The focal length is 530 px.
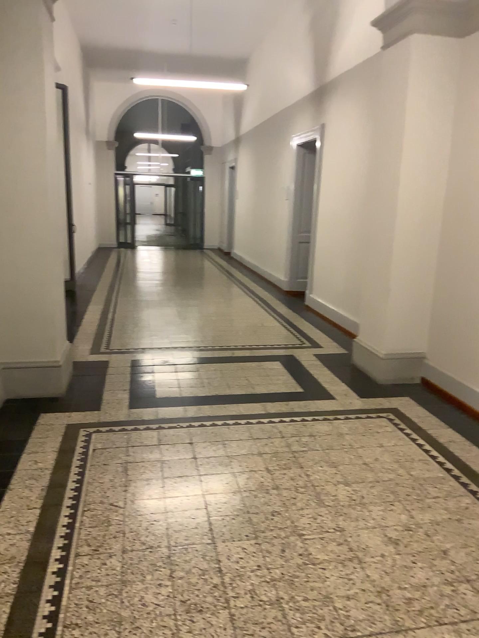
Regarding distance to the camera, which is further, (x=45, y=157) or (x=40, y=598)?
(x=45, y=157)

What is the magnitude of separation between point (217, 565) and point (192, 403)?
180 cm

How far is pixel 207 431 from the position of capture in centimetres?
352

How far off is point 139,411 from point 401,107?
3.17 metres

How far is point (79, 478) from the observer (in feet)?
9.42

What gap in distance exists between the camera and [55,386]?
406cm

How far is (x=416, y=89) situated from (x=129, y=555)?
3.86 metres

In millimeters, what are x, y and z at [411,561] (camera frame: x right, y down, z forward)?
(750, 1079, 2291)

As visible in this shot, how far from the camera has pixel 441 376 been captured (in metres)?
4.24

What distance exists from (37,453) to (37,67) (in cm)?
256

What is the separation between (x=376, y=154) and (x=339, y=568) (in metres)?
3.48

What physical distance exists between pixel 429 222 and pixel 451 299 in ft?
2.13

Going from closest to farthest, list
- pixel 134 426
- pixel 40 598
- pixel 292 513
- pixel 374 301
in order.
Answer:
pixel 40 598 < pixel 292 513 < pixel 134 426 < pixel 374 301

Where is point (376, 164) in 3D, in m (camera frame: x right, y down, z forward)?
(1.20, -1.28, 4.59)

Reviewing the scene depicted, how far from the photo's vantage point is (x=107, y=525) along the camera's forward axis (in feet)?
8.09

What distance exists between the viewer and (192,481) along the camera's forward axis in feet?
9.46

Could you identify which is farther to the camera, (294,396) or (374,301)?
(374,301)

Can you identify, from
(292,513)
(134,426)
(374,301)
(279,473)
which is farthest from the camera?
(374,301)

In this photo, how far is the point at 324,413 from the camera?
12.6ft

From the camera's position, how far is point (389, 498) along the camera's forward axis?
2.76 m

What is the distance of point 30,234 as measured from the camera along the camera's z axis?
12.5ft

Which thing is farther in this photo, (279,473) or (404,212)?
(404,212)

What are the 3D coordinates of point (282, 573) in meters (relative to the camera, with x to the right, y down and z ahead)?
(0.18, 1.08, 2.19)
